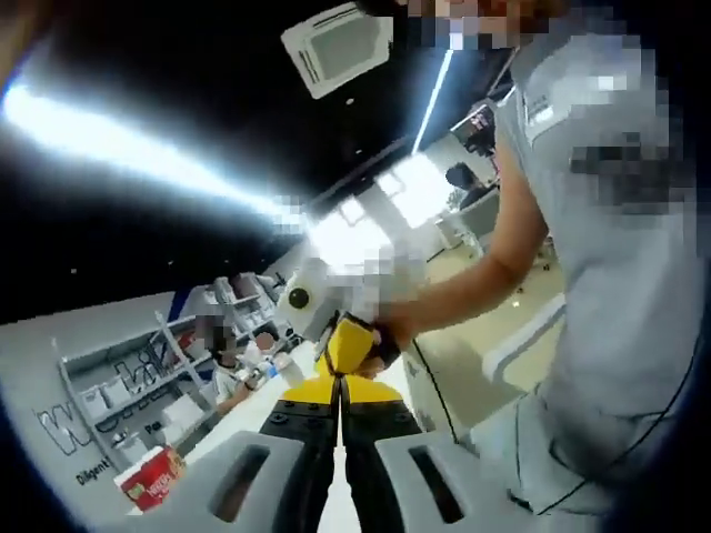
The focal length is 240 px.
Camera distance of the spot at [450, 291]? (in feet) Roughly 1.0 ft from the viewpoint.
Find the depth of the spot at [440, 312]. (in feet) That's 1.0 ft.
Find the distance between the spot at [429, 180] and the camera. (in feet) Somewhere near 15.4 ft.
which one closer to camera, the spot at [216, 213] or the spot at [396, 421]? It's the spot at [396, 421].
